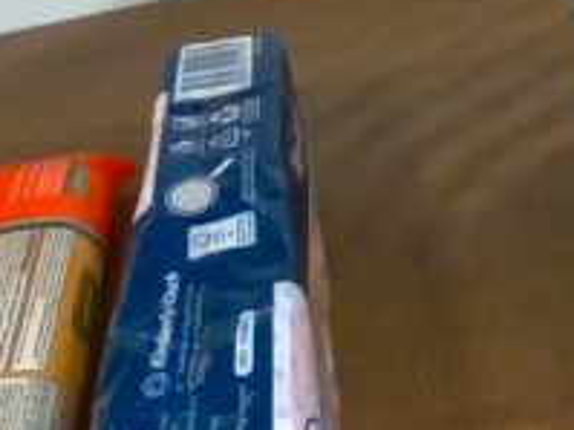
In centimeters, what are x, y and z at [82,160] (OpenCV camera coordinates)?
(-9.1, -2.5, 42.3)

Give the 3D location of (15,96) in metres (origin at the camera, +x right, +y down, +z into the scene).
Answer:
(-0.158, -0.070, 0.551)

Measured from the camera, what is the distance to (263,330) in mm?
253

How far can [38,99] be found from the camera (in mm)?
541

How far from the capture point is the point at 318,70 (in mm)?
499

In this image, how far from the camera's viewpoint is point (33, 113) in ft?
1.74

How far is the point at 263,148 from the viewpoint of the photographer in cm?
32.0

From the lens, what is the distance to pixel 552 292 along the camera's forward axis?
1.109ft

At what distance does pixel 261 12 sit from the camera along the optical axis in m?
0.57

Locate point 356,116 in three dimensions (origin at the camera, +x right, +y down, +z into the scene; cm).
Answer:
(3.4, -4.9, 45.6)

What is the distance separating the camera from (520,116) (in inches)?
16.78

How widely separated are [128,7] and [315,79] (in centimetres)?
18.8

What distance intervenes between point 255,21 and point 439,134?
0.18m

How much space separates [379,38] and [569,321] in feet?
0.77

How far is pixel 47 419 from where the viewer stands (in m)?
0.31
